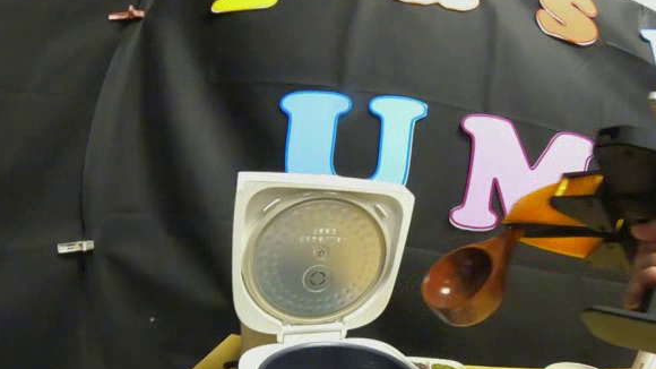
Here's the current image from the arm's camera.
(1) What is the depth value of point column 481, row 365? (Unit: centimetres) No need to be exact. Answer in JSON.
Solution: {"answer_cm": 72}
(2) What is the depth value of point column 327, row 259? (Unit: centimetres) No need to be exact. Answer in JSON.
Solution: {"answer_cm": 47}
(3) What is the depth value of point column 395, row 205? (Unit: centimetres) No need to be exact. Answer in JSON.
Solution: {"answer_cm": 47}
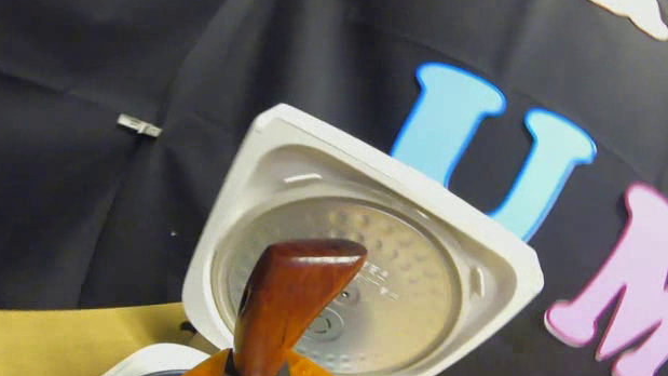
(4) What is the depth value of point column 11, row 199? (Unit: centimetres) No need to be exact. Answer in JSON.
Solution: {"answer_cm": 63}
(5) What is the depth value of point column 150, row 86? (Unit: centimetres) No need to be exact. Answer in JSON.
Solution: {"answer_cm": 62}
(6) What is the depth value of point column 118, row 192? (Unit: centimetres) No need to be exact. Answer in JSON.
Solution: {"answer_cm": 63}
